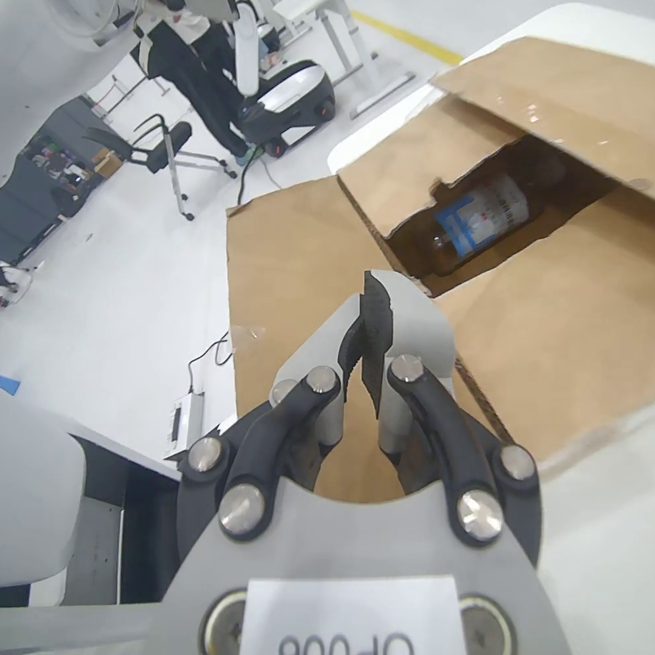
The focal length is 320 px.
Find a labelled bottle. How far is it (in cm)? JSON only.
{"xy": [509, 200], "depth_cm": 32.8}
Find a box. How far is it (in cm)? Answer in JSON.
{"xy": [638, 279], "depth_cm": 15.4}
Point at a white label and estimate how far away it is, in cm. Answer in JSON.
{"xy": [396, 615], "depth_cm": 4.4}
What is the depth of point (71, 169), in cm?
386.6
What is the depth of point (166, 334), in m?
1.714
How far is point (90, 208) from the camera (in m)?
3.809
